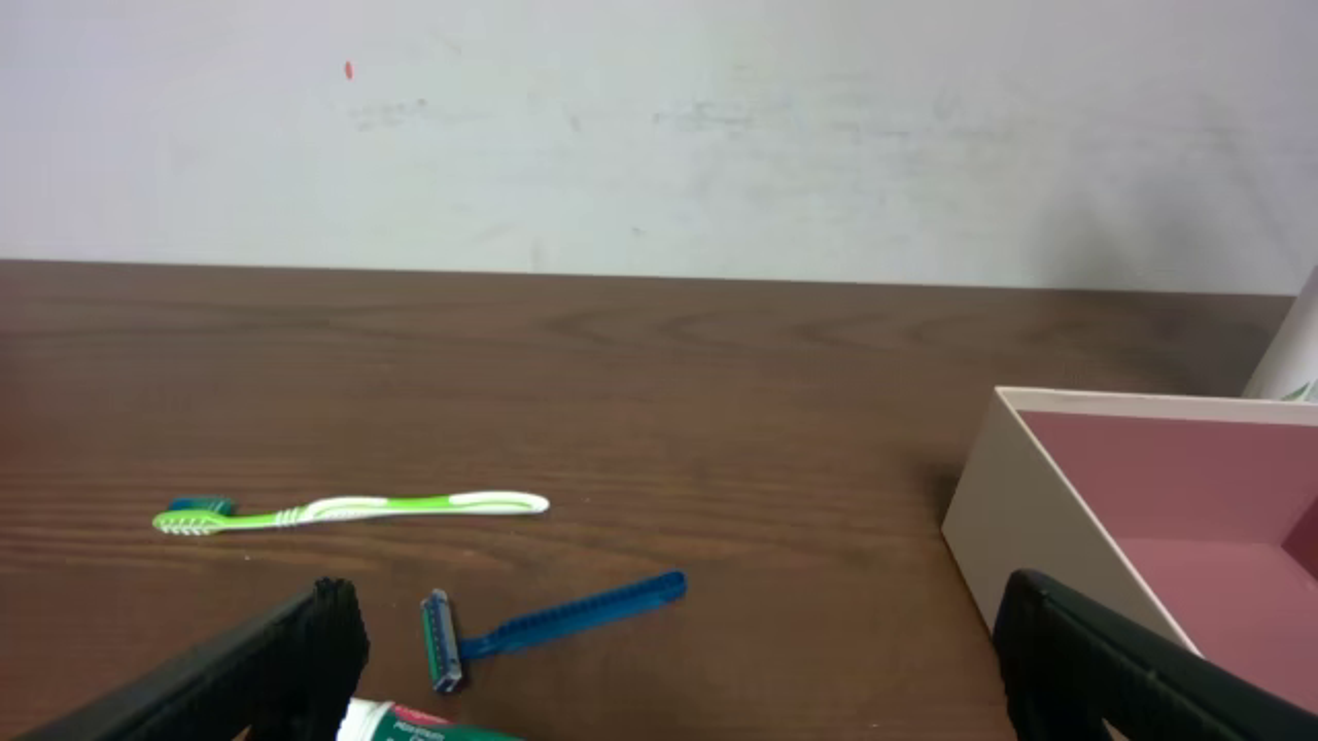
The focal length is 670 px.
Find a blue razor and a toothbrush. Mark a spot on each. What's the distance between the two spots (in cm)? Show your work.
Blue razor: pixel (542, 626), depth ≈ 28.5 cm
Toothbrush: pixel (198, 515), depth ≈ 32.9 cm
Gap in the image plane ≈ 18.3 cm
Depth gap = 32.9 - 28.5 = 4.4 cm
Distance = √(gap in the image plane² + depth gap²) = √(18.3² + 4.4²) = 18.8 cm
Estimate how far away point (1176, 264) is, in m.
0.654
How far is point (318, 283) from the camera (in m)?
0.572
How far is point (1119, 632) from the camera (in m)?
0.067
